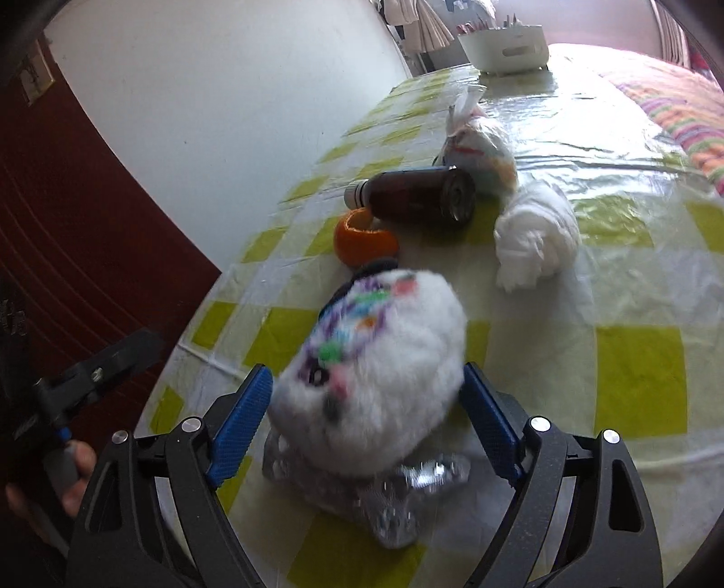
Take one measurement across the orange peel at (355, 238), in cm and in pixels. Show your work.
Real size ≈ 3.7 cm
Endpoints: (333, 246), (386, 229)
Size in pixels = √((386 - 333)² + (246 - 229)²) = 56 px
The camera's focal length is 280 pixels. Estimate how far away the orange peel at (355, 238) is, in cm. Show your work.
Depth = focal length × real size / size in pixels = 280 × 3.7 / 56 = 18.5 cm
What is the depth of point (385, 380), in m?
0.079
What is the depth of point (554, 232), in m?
0.094
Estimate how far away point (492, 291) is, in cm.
13.6
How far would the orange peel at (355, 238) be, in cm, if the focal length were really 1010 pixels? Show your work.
Depth = focal length × real size / size in pixels = 1010 × 3.7 / 56 = 66.7 cm
